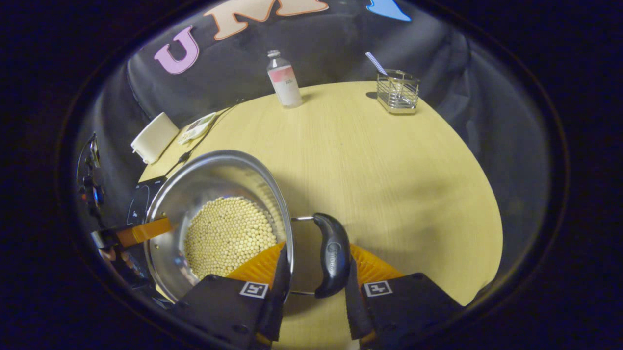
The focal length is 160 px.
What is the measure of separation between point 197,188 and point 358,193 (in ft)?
0.83

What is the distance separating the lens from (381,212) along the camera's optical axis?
18.3 cm

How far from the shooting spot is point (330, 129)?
302 mm

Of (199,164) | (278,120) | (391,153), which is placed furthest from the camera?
(278,120)

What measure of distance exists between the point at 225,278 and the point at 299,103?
43.5cm

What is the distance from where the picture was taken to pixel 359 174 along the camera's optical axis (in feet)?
0.74

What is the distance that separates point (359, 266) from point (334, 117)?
32.1cm

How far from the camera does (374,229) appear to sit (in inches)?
6.73

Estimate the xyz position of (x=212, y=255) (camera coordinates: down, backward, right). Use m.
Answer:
(0.131, -0.166, -0.144)

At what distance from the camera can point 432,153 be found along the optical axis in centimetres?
22.1

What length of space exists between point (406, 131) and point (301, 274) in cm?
33.0

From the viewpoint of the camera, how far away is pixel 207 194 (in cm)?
21.9

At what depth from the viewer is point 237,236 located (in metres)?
0.18

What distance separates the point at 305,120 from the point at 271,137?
0.291ft

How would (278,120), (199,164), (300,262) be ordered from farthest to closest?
(278,120) > (199,164) > (300,262)

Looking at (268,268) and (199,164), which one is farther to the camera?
(199,164)

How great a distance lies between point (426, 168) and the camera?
207mm

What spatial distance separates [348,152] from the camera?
25.5 centimetres

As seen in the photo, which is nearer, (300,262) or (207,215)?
(300,262)

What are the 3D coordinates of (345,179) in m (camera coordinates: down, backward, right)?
(0.007, -0.224, 0.049)

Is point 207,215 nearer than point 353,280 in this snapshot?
No

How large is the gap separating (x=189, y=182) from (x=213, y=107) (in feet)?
1.76

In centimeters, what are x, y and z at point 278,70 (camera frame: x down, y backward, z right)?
(-28.1, -28.8, -7.9)
